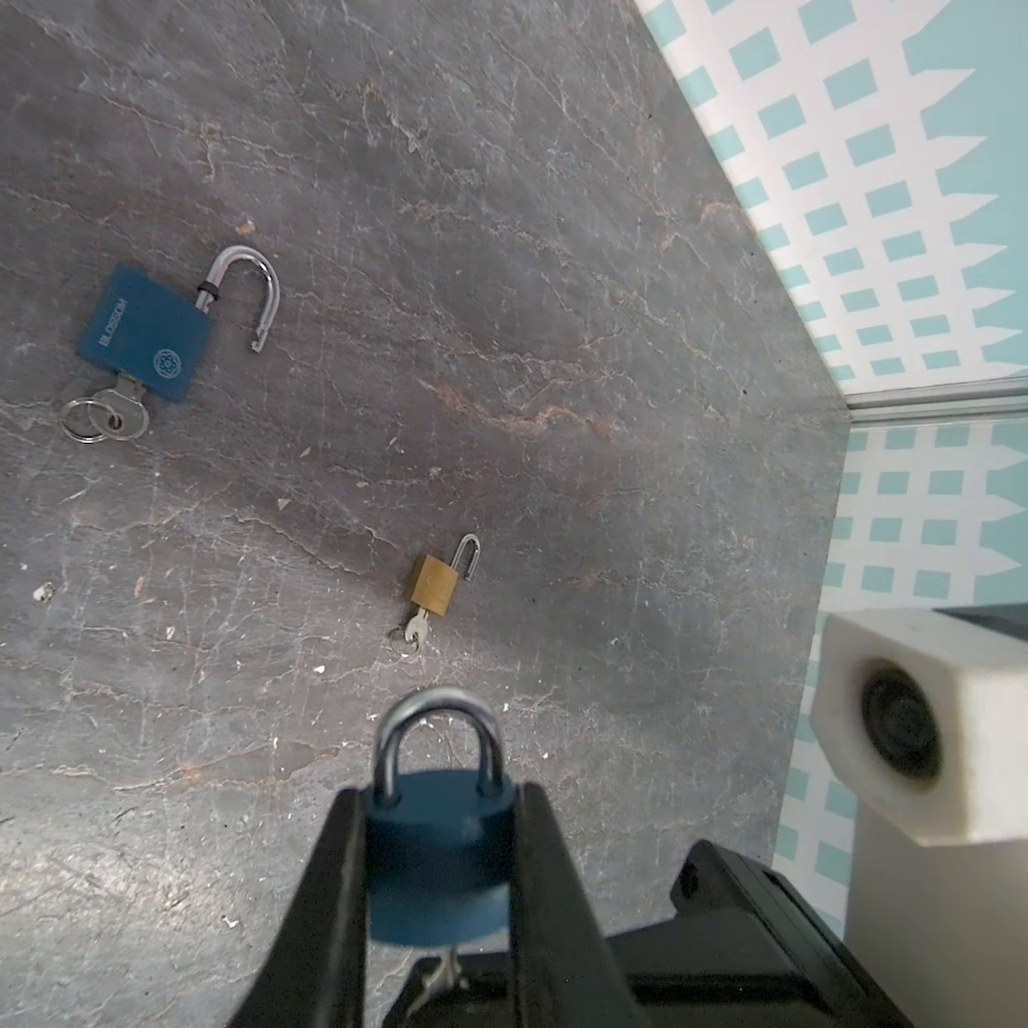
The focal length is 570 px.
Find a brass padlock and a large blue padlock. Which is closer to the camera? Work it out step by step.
Brass padlock: pixel (439, 576), depth ≈ 30.5 cm
Large blue padlock: pixel (439, 815), depth ≈ 8.3 cm
Depths: 8.3 < 30.5
Closer: large blue padlock
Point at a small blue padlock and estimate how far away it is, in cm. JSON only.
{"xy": [142, 340], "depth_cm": 21.1}
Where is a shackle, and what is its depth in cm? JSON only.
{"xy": [491, 762], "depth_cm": 9.2}
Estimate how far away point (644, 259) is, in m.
0.435
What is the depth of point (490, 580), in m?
0.342
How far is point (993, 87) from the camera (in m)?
0.429
